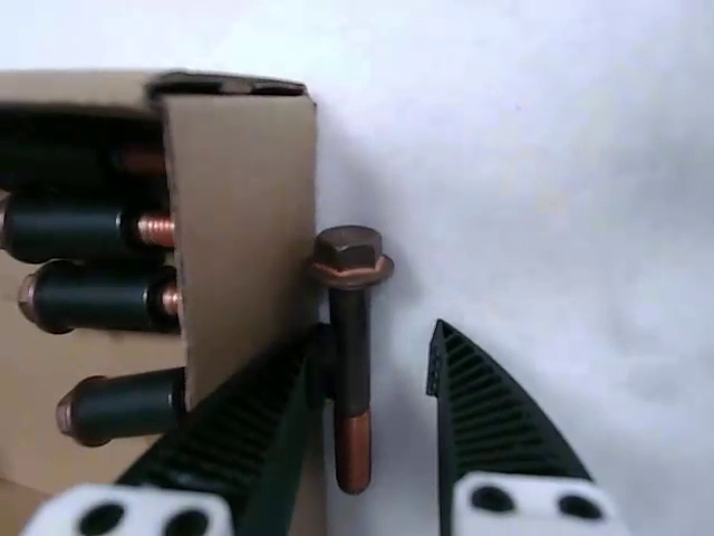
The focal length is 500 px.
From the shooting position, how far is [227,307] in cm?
9.7

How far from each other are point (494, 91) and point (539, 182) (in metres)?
0.022

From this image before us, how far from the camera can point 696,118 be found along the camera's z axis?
0.098 m

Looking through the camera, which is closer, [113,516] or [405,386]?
[113,516]

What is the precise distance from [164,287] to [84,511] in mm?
65

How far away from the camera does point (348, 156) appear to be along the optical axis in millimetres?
120

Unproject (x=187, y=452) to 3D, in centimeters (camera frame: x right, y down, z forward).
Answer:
(-2.9, 3.2, 8.8)

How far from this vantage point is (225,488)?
8.2cm

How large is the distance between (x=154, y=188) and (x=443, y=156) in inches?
2.90

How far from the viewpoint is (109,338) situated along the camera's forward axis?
155 millimetres

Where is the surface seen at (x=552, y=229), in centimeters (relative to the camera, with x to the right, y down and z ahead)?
(4.3, -0.9, 11.1)

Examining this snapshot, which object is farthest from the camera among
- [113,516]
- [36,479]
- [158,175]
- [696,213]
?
[36,479]

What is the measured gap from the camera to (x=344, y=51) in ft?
0.374

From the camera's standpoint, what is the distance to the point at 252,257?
101 mm

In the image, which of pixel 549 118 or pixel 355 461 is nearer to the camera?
pixel 549 118

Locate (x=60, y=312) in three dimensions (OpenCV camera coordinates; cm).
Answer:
(-7.8, 1.1, 13.3)

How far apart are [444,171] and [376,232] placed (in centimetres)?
2.1

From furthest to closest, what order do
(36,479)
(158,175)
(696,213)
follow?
(36,479)
(158,175)
(696,213)

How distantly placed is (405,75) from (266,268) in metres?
0.052

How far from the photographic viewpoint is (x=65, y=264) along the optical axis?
136mm

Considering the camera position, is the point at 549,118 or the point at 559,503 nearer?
the point at 559,503

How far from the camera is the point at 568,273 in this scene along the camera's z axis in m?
0.113

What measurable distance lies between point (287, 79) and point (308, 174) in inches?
0.90
